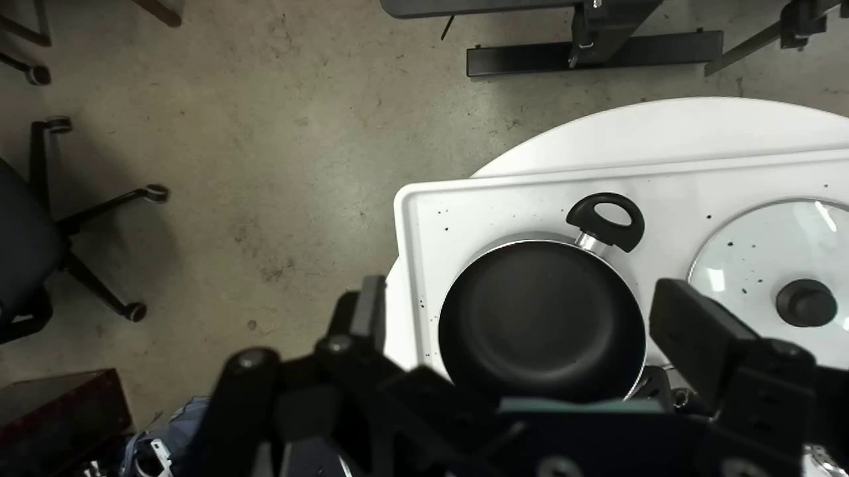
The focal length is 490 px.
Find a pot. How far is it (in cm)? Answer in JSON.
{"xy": [540, 298], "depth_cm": 69.9}
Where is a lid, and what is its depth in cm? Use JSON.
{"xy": [749, 258], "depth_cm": 62.9}
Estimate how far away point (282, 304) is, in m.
1.79
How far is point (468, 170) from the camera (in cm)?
152.4
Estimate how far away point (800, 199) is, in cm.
60.4
